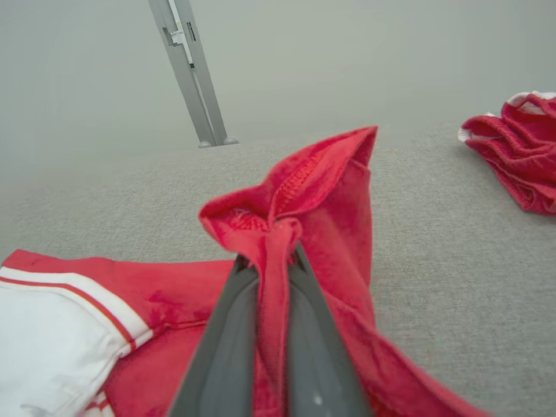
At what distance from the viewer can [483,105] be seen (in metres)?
0.67

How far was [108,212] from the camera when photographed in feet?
1.00

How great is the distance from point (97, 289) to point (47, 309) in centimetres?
3.9

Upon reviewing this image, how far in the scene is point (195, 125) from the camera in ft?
2.35

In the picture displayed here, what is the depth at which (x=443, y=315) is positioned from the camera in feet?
0.57

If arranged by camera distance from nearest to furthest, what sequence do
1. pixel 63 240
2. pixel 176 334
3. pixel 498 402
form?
1. pixel 498 402
2. pixel 176 334
3. pixel 63 240

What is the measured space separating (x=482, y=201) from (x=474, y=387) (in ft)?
0.50

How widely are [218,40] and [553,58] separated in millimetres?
707

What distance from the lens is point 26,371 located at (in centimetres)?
15.9

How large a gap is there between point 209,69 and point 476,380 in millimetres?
675

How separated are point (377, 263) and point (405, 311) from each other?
1.48 inches

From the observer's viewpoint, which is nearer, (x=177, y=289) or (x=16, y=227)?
(x=177, y=289)

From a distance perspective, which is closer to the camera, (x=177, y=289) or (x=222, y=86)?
(x=177, y=289)

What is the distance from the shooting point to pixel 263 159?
349 millimetres

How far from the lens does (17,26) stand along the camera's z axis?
56.8 cm

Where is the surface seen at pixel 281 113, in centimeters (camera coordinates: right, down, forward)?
(0.9, -22.9, 69.0)

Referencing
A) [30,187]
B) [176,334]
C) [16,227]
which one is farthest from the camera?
[30,187]

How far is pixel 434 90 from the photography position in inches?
25.61

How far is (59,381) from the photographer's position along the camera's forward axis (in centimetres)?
15.1

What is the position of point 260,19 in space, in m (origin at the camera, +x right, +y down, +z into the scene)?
(-0.035, -0.379, 0.566)

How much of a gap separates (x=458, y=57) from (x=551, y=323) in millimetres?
625

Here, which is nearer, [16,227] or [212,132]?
[16,227]

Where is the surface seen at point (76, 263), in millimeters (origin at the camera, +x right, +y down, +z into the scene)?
(-158, 44, 213)
